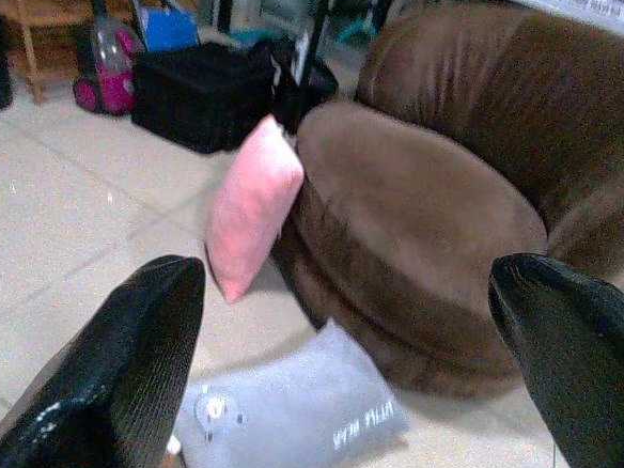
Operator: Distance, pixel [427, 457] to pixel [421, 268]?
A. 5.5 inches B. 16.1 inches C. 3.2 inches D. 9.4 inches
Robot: B. 16.1 inches
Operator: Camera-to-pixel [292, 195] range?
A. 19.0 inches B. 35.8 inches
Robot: B. 35.8 inches
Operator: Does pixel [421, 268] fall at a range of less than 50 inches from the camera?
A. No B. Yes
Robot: B. Yes
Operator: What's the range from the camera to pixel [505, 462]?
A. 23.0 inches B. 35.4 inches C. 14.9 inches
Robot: B. 35.4 inches
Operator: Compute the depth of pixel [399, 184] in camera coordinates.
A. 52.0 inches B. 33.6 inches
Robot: B. 33.6 inches
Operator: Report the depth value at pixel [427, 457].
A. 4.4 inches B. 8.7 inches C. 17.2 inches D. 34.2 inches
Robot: D. 34.2 inches
